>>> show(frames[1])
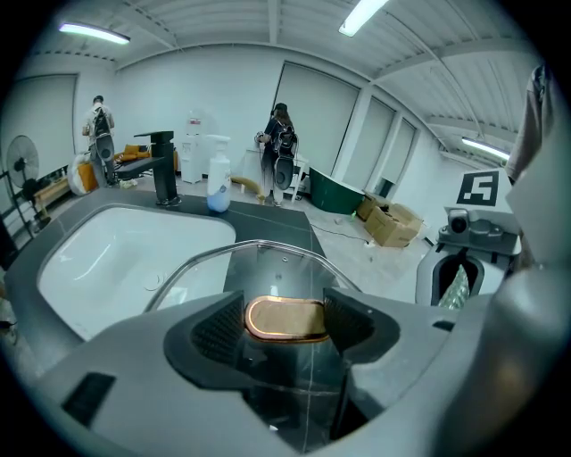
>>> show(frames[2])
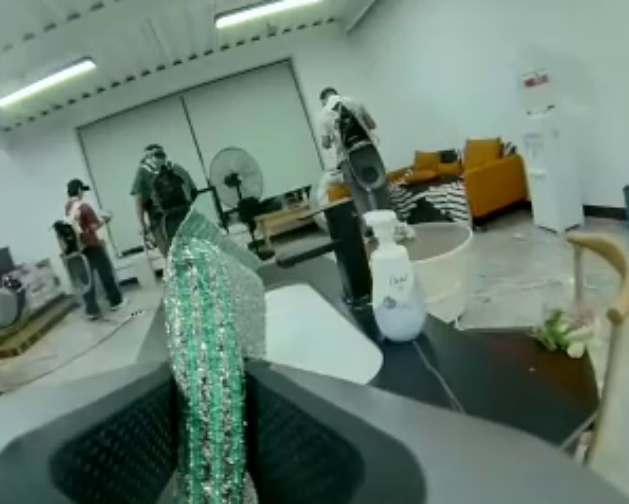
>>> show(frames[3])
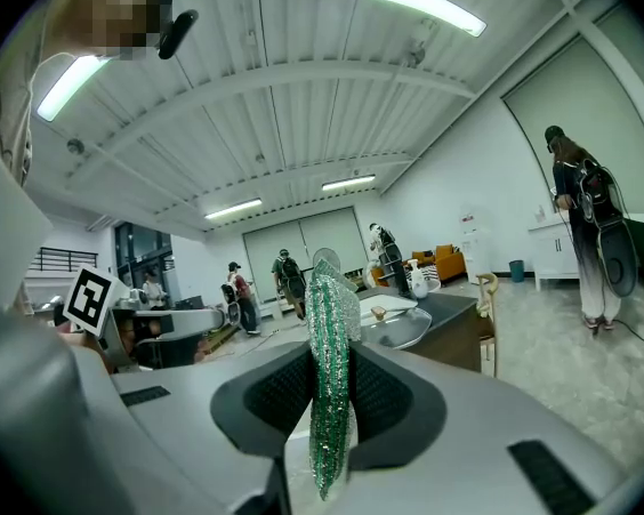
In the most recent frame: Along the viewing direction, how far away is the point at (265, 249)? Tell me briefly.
Maybe 4.707 m.
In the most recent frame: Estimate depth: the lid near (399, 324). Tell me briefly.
0.507 m.
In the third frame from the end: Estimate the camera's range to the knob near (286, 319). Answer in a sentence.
The camera is 0.090 m from the knob near (286, 319).
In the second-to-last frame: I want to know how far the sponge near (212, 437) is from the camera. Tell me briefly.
0.089 m or so.
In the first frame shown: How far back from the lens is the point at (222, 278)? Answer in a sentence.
It's about 0.177 m away.
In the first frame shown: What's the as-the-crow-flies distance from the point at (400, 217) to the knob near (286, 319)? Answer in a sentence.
They're about 2.891 m apart.
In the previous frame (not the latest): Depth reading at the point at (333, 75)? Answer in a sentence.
I'd say 4.365 m.
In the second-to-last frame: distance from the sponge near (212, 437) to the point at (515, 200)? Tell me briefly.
Roughly 3.439 m.
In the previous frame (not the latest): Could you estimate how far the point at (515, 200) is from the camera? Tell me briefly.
Roughly 2.903 m from the viewpoint.
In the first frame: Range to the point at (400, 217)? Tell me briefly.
About 2.027 m from the camera.
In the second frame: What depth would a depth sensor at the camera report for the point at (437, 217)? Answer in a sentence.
I'd estimate 3.273 m.
